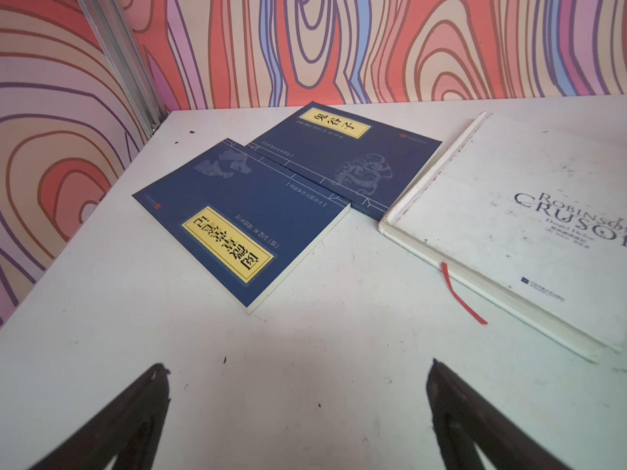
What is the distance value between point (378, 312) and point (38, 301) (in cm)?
27.7

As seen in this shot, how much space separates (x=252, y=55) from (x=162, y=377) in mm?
410

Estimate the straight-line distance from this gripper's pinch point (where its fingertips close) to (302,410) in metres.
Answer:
0.078

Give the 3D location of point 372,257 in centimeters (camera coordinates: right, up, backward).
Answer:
(4.8, -1.8, -22.3)

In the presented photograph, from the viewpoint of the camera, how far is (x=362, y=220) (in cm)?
25.0

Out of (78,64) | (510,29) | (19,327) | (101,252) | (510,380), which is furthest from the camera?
(510,29)

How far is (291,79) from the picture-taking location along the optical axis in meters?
0.397

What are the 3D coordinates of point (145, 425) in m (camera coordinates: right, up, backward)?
(-0.053, -0.057, -0.080)

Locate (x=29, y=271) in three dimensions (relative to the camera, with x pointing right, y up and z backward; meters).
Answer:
(-0.282, -0.034, -0.241)

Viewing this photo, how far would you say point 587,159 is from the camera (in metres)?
0.271

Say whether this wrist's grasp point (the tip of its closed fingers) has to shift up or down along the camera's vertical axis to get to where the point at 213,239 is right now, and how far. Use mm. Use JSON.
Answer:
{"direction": "up", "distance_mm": 45}

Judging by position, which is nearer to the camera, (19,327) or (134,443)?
(134,443)

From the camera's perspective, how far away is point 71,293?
208 millimetres

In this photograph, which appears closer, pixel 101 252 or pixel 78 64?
pixel 101 252

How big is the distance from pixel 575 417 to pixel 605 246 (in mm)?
124

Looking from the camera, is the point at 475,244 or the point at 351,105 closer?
the point at 475,244

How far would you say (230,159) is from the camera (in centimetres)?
30.4

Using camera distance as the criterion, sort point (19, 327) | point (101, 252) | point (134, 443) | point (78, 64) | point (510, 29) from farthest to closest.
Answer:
point (510, 29)
point (78, 64)
point (101, 252)
point (19, 327)
point (134, 443)

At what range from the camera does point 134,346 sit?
0.180 metres

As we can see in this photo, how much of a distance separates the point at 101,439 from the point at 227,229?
0.611 feet

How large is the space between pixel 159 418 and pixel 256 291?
0.370ft

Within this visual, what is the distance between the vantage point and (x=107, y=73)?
13.10 inches

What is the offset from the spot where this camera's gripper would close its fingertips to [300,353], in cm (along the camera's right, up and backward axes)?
(-0.2, -2.5, -8.1)

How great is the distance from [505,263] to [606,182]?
0.146 metres

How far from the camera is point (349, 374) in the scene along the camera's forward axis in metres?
0.169

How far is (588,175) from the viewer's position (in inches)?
10.12

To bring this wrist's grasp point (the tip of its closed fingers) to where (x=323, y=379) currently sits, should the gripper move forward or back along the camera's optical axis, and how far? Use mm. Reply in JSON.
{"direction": "forward", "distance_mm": 71}
